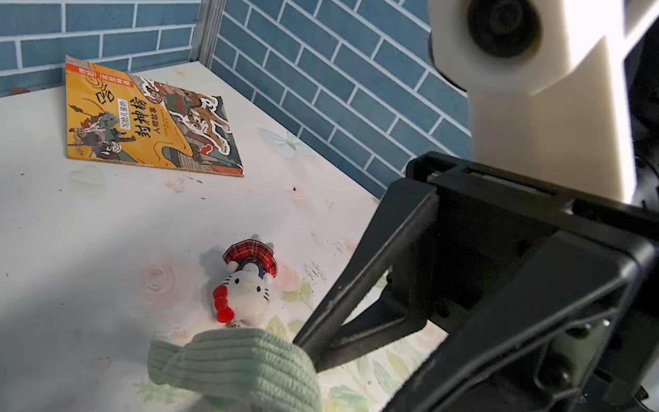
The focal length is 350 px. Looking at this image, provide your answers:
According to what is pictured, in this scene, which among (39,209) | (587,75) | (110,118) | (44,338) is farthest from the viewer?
(110,118)

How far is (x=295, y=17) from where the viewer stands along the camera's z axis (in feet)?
2.208

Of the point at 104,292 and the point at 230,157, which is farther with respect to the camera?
the point at 230,157

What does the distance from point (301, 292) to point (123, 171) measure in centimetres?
26.2

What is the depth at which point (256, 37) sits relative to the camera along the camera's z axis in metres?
0.713

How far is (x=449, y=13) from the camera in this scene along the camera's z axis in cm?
10.2

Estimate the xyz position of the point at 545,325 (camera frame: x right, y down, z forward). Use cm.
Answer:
(5.9, 3.1, 10.0)

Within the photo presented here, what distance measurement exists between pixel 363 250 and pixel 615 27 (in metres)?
0.084

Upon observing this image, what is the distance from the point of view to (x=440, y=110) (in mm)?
645

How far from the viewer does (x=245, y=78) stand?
0.752 m

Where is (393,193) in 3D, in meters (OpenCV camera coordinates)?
(0.025, -0.004, 0.145)

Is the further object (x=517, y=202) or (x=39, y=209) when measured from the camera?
(x=39, y=209)

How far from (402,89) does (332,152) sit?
175 mm

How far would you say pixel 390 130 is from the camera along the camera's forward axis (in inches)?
27.06

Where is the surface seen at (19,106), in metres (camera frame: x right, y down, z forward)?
(-0.379, -0.113, 0.410)

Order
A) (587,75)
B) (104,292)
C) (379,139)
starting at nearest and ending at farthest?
(587,75)
(104,292)
(379,139)

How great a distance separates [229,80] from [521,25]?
0.751 metres

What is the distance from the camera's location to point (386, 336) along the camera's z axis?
0.150 m

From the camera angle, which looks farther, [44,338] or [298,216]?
[298,216]

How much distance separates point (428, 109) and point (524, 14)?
0.583 meters

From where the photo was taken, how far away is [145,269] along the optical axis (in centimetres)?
34.5

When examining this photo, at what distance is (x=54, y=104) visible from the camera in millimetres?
439
